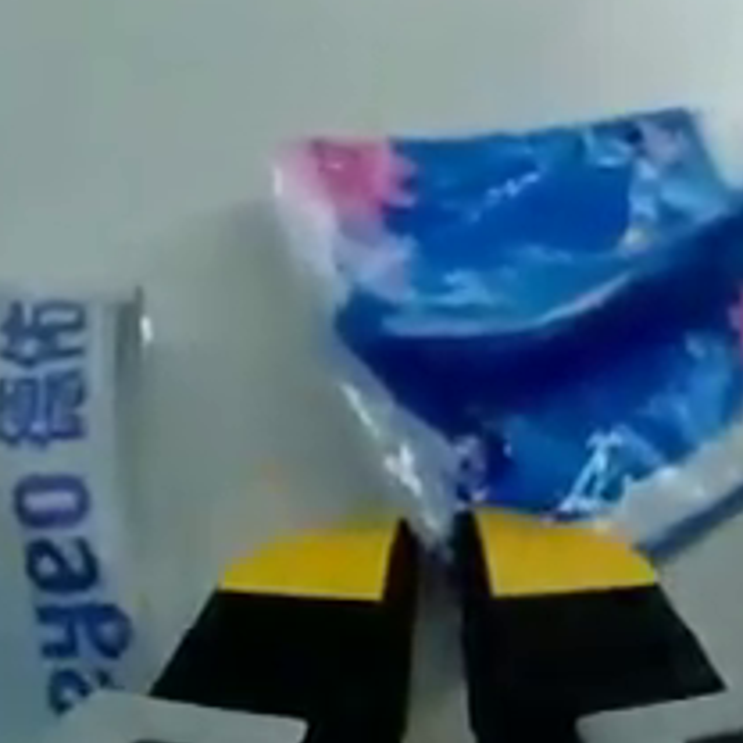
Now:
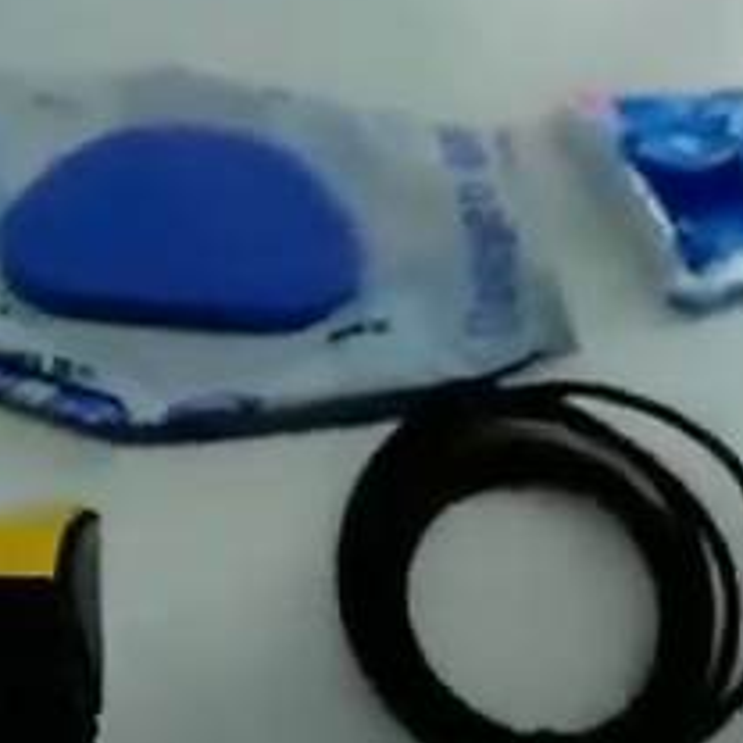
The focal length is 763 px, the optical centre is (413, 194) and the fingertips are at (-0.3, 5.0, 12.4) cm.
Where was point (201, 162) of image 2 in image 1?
out of view
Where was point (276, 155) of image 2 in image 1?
out of view
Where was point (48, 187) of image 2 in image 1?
out of view
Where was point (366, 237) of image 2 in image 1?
out of view
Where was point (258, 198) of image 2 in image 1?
out of view
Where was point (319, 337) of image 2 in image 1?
out of view
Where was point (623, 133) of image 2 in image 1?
[347, 291]
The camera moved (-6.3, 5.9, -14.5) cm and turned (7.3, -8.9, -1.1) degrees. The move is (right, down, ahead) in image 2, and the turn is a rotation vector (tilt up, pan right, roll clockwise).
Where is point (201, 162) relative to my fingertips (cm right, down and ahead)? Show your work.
Match in image 1: out of view, so can't triangulate
Estimated depth ≈ 23.9 cm
Right of the camera ≈ -6.8 cm
Down from the camera ≈ -1.0 cm
Offset = (right, down, depth) - fingertips = (-6.8, -1.0, 23.9) - (-0.3, 5.0, 12.4) = (-6.5, -6.0, 11.5) cm
Between the fingers? no
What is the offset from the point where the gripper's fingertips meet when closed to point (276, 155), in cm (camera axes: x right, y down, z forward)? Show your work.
Match in image 1: out of view, so can't triangulate
Estimated depth ≈ 24.9 cm
Right of the camera = (x - centre x) · depth / focal length = (276 - 413) · 24.9 / 763 = -4.5 cm
Down from the camera = (y - centre y) · depth / focal length = (155 - 194) · 24.9 / 763 = -1.3 cm
Offset = (right, down, depth) - fingertips = (-4.5, -1.3, 24.9) - (-0.3, 5.0, 12.4) = (-4.2, -6.3, 12.5) cm
Between the fingers? no
